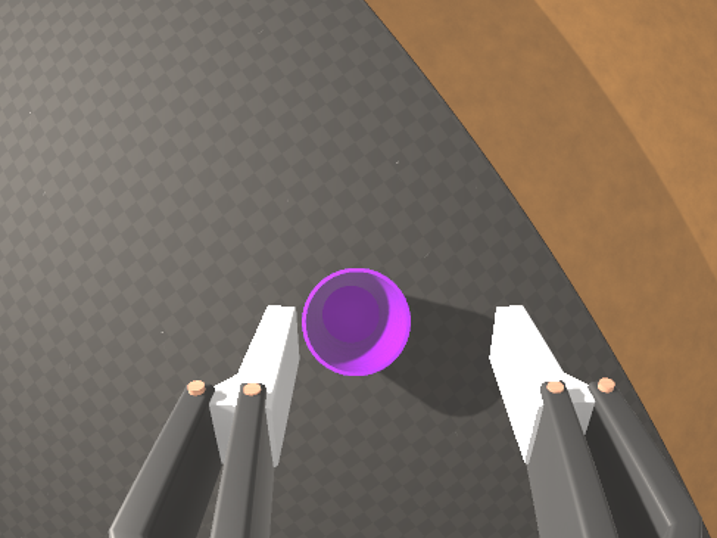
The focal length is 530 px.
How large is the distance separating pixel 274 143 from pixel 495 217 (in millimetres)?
232

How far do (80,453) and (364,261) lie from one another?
0.365 metres

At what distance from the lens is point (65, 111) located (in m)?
0.488

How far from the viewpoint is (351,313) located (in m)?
0.503

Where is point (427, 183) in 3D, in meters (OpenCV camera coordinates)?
(0.068, -0.084, 0.513)

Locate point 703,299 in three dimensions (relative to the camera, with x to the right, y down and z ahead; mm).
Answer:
(960, 91, 1256)

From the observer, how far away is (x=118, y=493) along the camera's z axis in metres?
0.489

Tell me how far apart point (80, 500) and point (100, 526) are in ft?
0.122

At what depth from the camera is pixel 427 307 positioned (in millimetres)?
512

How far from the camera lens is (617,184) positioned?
4.068 feet

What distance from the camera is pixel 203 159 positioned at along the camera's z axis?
49.9 cm

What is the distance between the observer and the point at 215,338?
0.498 m

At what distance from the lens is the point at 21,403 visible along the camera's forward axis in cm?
48.2

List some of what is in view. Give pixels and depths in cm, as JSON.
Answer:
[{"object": "cup", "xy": [357, 322], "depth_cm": 50.3}]
